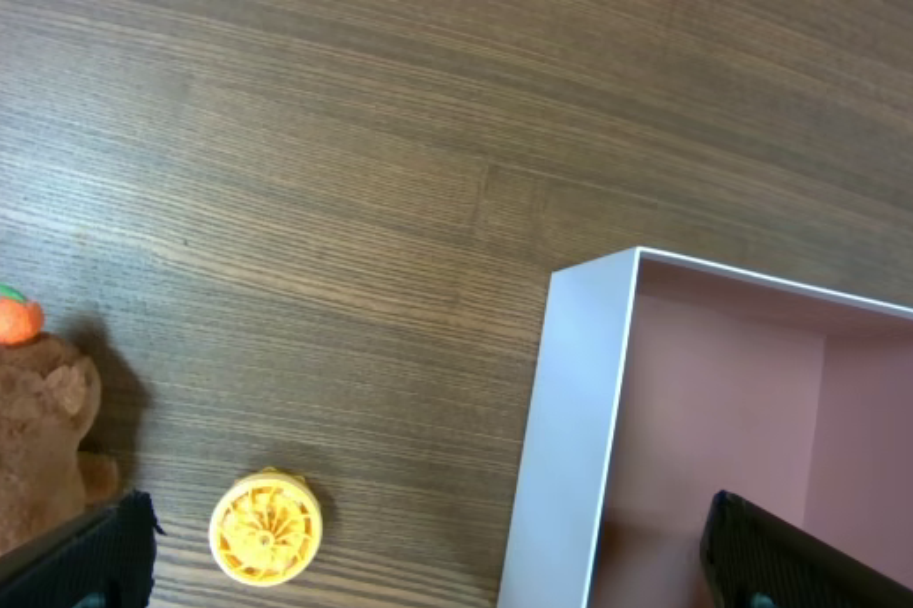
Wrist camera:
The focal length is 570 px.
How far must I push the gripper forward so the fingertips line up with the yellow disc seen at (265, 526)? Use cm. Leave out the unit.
12.5
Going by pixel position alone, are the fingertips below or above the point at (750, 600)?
above
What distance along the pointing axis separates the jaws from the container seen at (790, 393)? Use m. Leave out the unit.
0.225
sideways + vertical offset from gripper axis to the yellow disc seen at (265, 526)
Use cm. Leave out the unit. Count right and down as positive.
[-7.8, 13.2]
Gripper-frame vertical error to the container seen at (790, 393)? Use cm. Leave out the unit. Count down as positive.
12.4
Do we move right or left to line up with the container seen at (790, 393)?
right
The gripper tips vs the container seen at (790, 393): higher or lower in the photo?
lower
